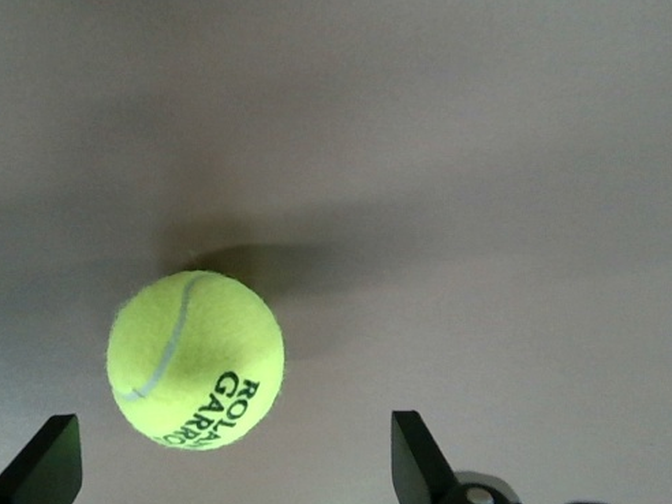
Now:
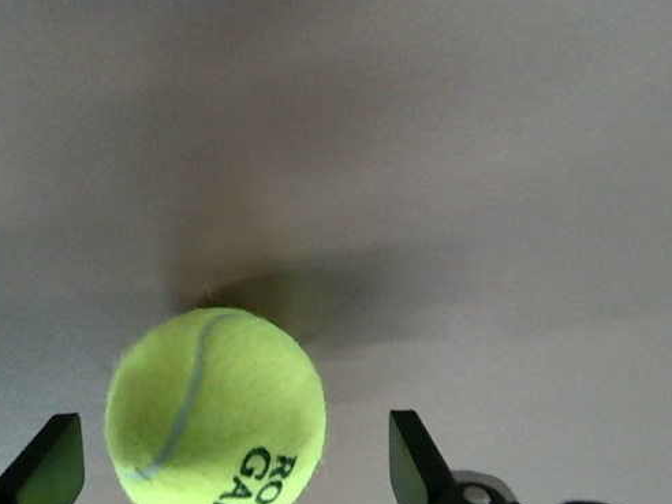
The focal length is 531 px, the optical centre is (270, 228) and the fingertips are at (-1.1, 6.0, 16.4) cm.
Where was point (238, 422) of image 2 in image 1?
[214, 351]
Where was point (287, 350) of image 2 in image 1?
[253, 301]
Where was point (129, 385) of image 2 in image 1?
[127, 325]
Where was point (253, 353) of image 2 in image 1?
[226, 301]
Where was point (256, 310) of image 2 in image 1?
[229, 273]
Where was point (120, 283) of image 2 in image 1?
[119, 251]
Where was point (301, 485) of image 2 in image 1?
[262, 408]
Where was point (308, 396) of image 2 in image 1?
[269, 337]
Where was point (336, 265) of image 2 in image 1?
[305, 234]
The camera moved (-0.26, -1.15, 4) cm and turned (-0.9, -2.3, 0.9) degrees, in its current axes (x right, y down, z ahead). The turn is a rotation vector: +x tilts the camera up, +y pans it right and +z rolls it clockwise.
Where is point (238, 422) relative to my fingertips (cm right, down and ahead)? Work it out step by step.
Same point in image 1: (214, 351)
Lens distortion: small
With the camera's turn undone = (214, 351) rotated by (0.9, 2.3, -0.9) degrees = (237, 343)
Disparity in y = 343 − 422 = -79 px
Pixels from centre = 343 − 228 = 115 px
Depth = (focal length × move down − pixels from centre × move ahead) / disparity = (531 × (-1.15) − 115 × 4) / (-79) = (-610.65 − 460) / (-79) = -1070.65 / (-79) = 13.6 cm
Right of the camera = (x − centre x) × depth / focal length = (238 − 270) × 13.6 / 531 = -0.8 cm
Down from the camera = (y − centre y) × depth / focal length = (422 − 228) × 13.6 / 531 = 5.0 cm
From the fingertips = (right, down, depth) − fingertips = (-0.8, 5.0, 13.6) − (-1.1, 6.0, 16.4) = (0.3, -1.0, -2.8) cm
Would closing now pinch that exact spot? maybe
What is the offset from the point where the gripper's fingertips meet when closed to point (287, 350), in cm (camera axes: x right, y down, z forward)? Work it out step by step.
Same point in image 1: (253, 301)
Lens distortion: small
With the camera's turn undone = (253, 301) rotated by (0.9, 2.3, -0.9) degrees = (275, 293)
Disparity in y = 293 − 350 = -57 px
Pixels from centre = 293 − 228 = 65 px
Depth = (focal length × move down − pixels from centre × move ahead) / disparity = (531 × (-1.15) − 65 × 4) / (-57) = (-610.65 − 260) / (-57) = -870.65 / (-57) = 15.3 cm
Right of the camera = (x − centre x) × depth / focal length = (287 − 270) × 15.3 / 531 = 0.5 cm
Down from the camera = (y − centre y) × depth / focal length = (350 − 228) × 15.3 / 531 = 3.5 cm
From the fingertips = (right, down, depth) − fingertips = (0.5, 3.5, 15.3) − (-1.1, 6.0, 16.4) = (1.6, -2.5, -1.1) cm
Would closing now pinch that exact spot? no
